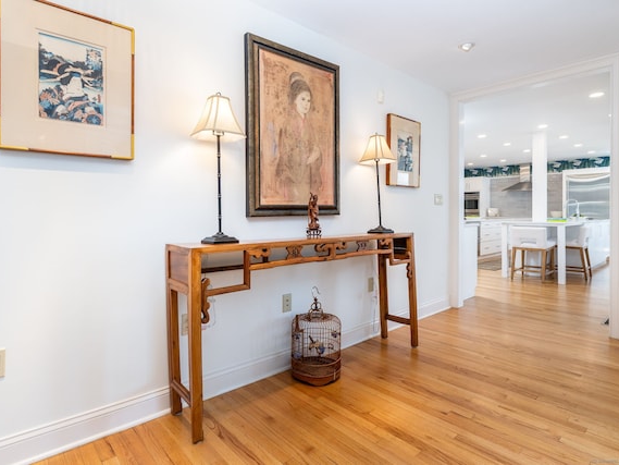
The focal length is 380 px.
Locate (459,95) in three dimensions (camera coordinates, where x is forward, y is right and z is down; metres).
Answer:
(3.81, 1.50, -1.37)

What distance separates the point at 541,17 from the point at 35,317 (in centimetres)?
320

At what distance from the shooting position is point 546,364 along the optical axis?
8.23 ft

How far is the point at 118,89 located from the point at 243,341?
1.46 metres

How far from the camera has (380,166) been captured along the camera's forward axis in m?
3.10

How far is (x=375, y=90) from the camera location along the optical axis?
9.97 feet

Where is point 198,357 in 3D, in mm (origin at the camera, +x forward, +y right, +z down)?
(1642, -487, 548)

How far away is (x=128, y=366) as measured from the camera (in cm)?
177

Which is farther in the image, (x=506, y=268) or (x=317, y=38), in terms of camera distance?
(x=506, y=268)

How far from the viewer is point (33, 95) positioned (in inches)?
57.9

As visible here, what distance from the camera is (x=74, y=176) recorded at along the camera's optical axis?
1.60 m

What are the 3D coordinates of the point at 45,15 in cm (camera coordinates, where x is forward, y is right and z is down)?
(149, -106, -87)

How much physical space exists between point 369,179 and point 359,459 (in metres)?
2.01

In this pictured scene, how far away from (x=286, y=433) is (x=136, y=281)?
3.27 feet

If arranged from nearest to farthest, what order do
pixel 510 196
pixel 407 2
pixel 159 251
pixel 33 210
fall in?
pixel 33 210, pixel 159 251, pixel 407 2, pixel 510 196

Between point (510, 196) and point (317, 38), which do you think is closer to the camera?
point (317, 38)

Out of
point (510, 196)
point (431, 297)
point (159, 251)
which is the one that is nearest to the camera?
point (159, 251)

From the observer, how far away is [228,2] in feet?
6.83

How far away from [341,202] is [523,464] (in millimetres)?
1807

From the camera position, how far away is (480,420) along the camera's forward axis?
1820mm

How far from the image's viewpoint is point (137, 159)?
177 centimetres

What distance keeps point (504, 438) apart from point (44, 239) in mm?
2145

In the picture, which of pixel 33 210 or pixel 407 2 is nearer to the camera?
pixel 33 210
